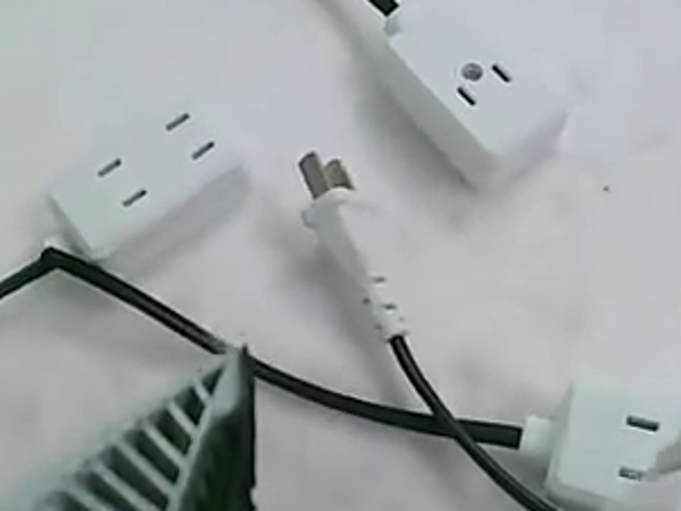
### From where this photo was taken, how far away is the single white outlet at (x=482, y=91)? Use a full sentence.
By my estimate, the single white outlet at (x=482, y=91) is 27.2 centimetres from the camera.

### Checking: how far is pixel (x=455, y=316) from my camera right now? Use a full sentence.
The depth of pixel (x=455, y=316) is 26.7 centimetres.

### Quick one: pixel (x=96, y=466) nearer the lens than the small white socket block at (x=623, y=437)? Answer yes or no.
Yes.

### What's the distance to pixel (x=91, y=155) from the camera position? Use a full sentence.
From the lens, pixel (x=91, y=155) is about 27.4 centimetres away.

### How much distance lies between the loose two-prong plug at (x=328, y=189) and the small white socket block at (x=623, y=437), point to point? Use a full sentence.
distance from the loose two-prong plug at (x=328, y=189) to the small white socket block at (x=623, y=437) is roughly 9.3 centimetres

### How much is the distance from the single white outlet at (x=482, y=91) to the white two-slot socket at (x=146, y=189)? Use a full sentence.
The actual distance between the single white outlet at (x=482, y=91) and the white two-slot socket at (x=146, y=189) is close to 9.3 centimetres.

